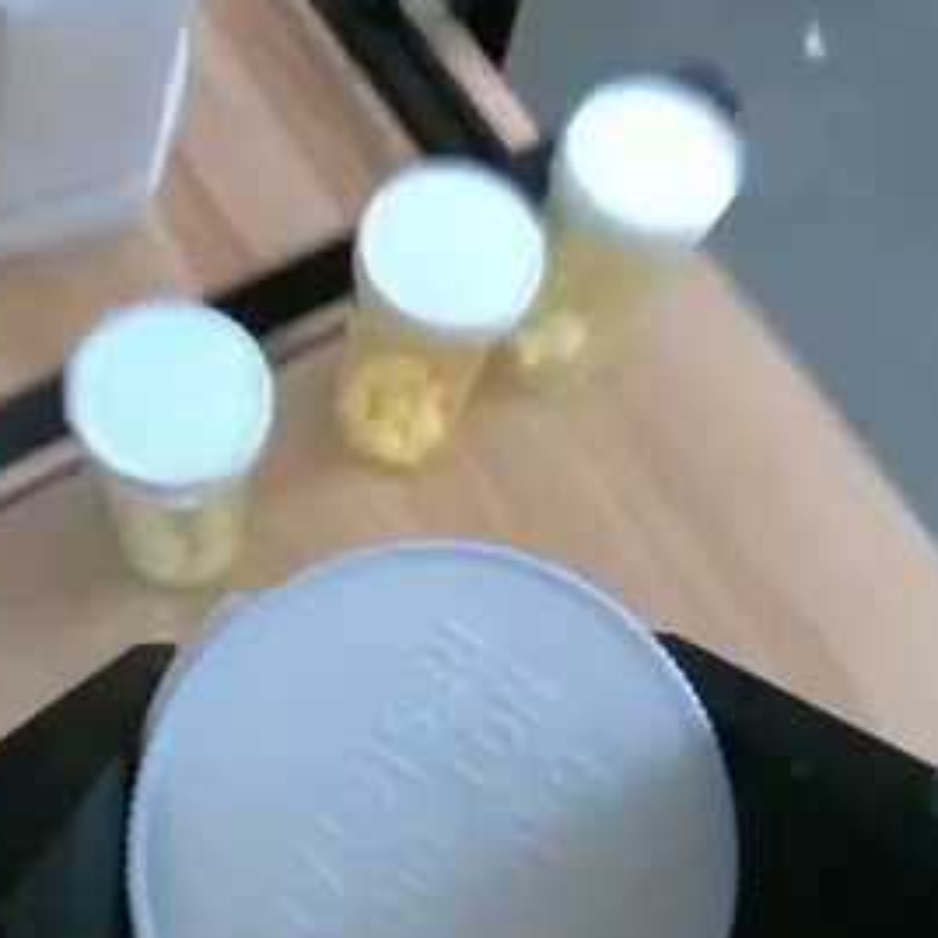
Judging sizes from this photo as if everything were the same distance away, would you overestimate or underestimate the size of the yellowish bottle located at (446,229) relative to the white cap located at (439,827)? underestimate
If the yellowish bottle located at (446,229) and the white cap located at (439,827) swapped places, would the yellowish bottle located at (446,229) end up farther from the camera than it is now? no
